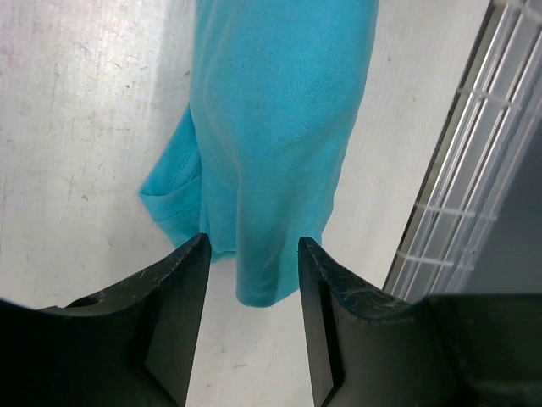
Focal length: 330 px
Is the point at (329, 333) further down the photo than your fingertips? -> yes
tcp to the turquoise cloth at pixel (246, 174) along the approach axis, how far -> 0.018 meters
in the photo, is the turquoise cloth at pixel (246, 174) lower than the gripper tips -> no
